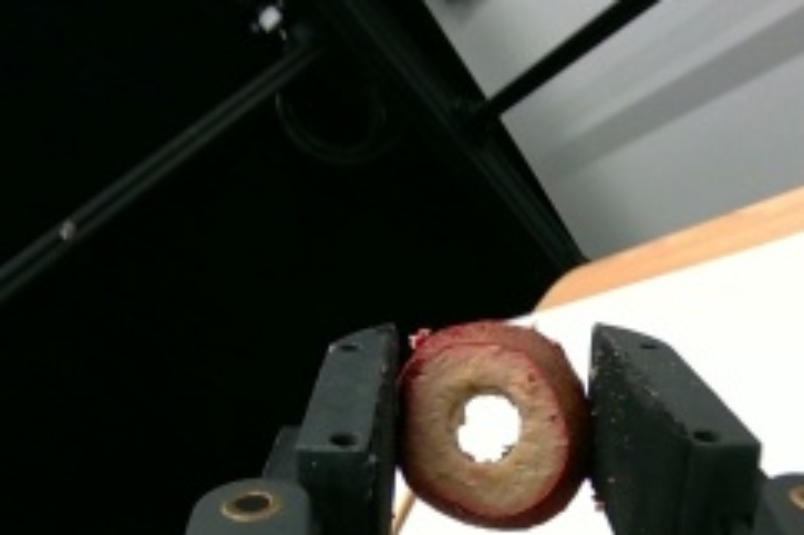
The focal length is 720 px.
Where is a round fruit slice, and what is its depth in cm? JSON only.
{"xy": [486, 357], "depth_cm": 8.6}
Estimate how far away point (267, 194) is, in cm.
137.8
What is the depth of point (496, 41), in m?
1.610
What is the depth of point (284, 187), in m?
1.397
